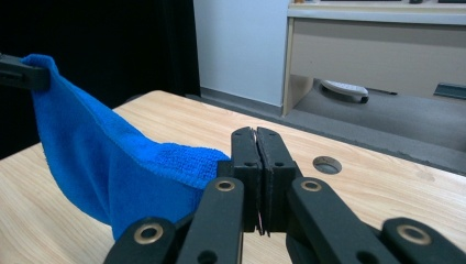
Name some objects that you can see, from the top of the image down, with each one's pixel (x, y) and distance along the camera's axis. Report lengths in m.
- beige desk: [400, 47], 1.156 m
- black curtain: [115, 51], 1.321 m
- beige desk: [39, 224], 0.345 m

